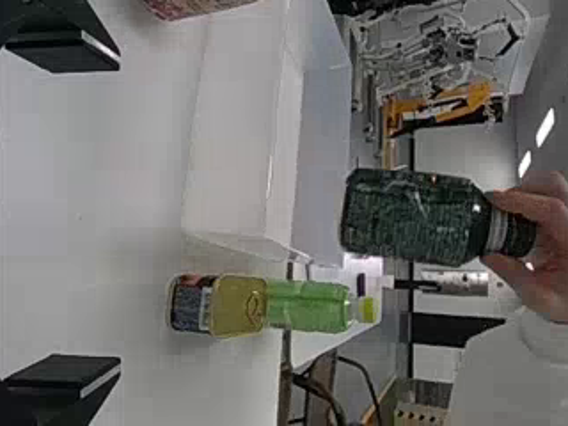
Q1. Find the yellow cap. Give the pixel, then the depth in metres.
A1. <366, 309>, 0.44 meters

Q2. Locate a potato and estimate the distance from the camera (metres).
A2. Not visible.

